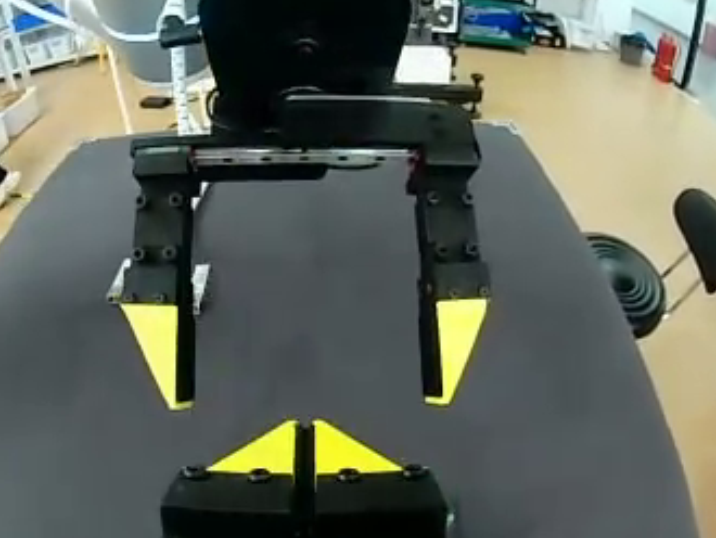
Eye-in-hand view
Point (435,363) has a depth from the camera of 15.5 centimetres.
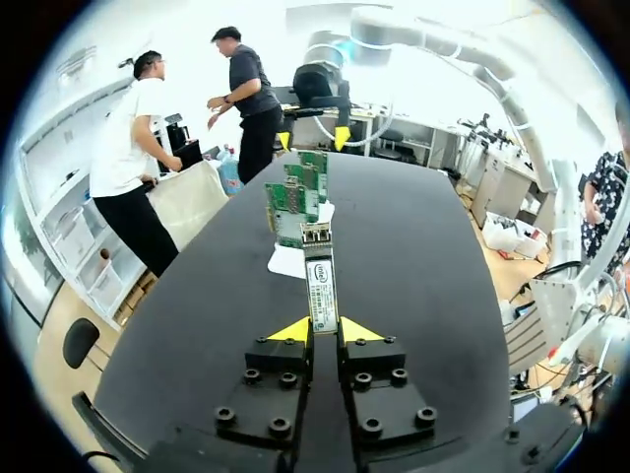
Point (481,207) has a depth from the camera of 165.2 centimetres.
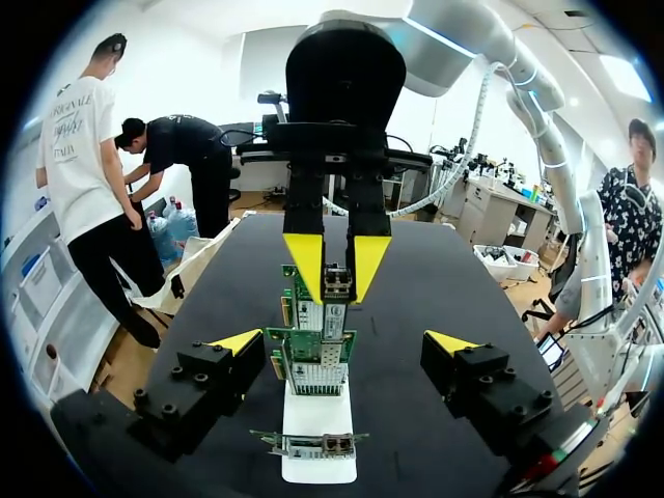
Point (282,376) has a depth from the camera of 18.9 centimetres.
